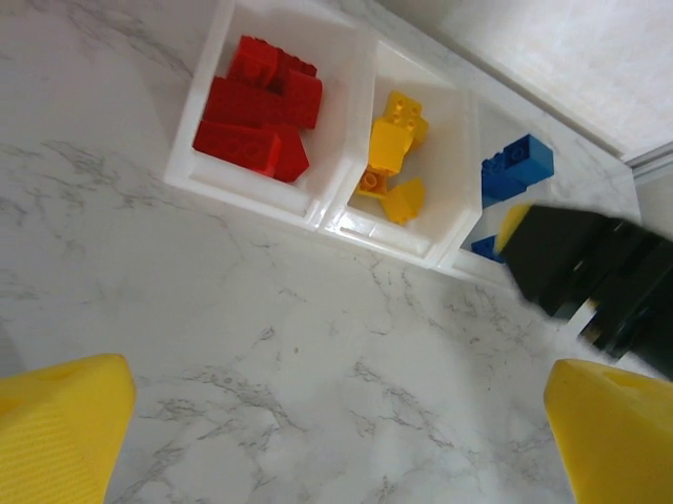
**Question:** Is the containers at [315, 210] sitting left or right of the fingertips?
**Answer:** Left.

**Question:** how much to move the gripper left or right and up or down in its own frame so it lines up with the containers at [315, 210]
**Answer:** Left 2.0cm, then down 5.8cm.

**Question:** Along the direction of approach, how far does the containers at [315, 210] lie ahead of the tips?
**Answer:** 22.6cm.

